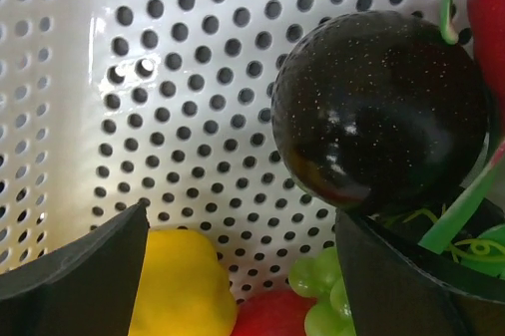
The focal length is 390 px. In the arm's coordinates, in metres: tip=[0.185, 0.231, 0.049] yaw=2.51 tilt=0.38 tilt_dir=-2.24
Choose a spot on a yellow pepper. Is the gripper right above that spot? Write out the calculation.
Yellow pepper: at (173, 309)
Spot straight below the gripper: (240, 170)
Error right in the image ≈ -0.026 m
Error up in the image ≈ -0.034 m
Image right, in the arm's axes = (cos(yaw), sin(yaw)) = (cos(2.51), sin(2.51)) = (-0.807, 0.590)
Image up, in the arm's axes = (-sin(yaw), cos(yaw)) = (-0.590, -0.807)
Move = error right × image right + error up × image up = -0.026 × (-0.807, 0.590) + (-0.034) × (-0.590, -0.807) = (0.041, 0.012) m
New position = tip + move = (0.185, 0.231) + (0.041, 0.012) = (0.226, 0.243) m
Length of the move = √(0.041² + 0.012²) = 0.043 m
Lined up (within 0.02 m)? 0.043 ≥ 0.02, so no
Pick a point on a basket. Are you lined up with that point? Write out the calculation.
Basket: at (77, 69)
Spot straight below the gripper: (240, 170)
Error right in the image ≈ -0.066 m
Error up in the image ≈ 0.047 m
Image right, in the arm's axes = (cos(yaw), sin(yaw)) = (cos(2.51), sin(2.51)) = (-0.807, 0.590)
Image up, in the arm's axes = (-sin(yaw), cos(yaw)) = (-0.590, -0.807)
Move = error right × image right + error up × image up = -0.066 × (-0.807, 0.590) + 0.047 × (-0.590, -0.807) = (0.026, -0.077) m
New position = tip + move = (0.185, 0.231) + (0.026, -0.077) = (0.211, 0.154) m
Length of the move = √(0.026² + (-0.077)²) = 0.081 m
Lined up (within 0.02 m)? 0.081 ≥ 0.02, so no
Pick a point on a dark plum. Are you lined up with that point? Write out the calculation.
Dark plum: at (376, 110)
Spot straight below the gripper: (240, 170)
Error right in the image ≈ 0.038 m
Error up in the image ≈ 0.049 m
Image right, in the arm's axes = (cos(yaw), sin(yaw)) = (cos(2.51), sin(2.51)) = (-0.807, 0.590)
Image up, in the arm's axes = (-sin(yaw), cos(yaw)) = (-0.590, -0.807)
Move = error right × image right + error up × image up = 0.038 × (-0.807, 0.590) + 0.049 × (-0.590, -0.807) = (-0.060, -0.017) m
New position = tip + move = (0.185, 0.231) + (-0.060, -0.017) = (0.125, 0.214) m
Length of the move = √((-0.060)² + (-0.017)²) = 0.062 m
Lined up (within 0.02 m)? 0.062 ≥ 0.02, so no
